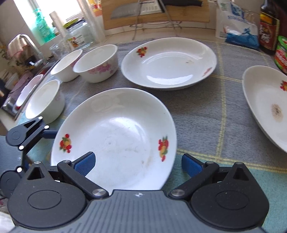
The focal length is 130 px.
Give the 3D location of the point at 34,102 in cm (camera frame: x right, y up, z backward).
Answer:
(-25.9, 5.0, -25.5)

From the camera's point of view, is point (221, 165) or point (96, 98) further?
point (96, 98)

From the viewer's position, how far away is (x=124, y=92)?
197 millimetres

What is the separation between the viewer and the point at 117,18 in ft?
1.119

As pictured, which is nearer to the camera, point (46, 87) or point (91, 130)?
point (91, 130)

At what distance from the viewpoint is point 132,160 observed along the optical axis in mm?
163

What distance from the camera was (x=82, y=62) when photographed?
283 mm

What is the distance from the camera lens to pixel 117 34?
467 millimetres

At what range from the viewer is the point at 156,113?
6.60 inches

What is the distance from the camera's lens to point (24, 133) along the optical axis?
0.161 metres

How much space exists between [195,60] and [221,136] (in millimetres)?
166

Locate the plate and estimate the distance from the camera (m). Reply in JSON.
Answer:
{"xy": [115, 136], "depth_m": 0.189}

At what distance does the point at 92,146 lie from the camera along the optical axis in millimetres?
189

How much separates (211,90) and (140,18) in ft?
1.046

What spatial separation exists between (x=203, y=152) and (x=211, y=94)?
0.331 feet

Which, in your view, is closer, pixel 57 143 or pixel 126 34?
pixel 57 143

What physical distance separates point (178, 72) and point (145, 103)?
0.107 m

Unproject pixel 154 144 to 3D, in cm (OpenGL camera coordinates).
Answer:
(2.0, -2.7, -16.4)

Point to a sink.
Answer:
(10, 105)
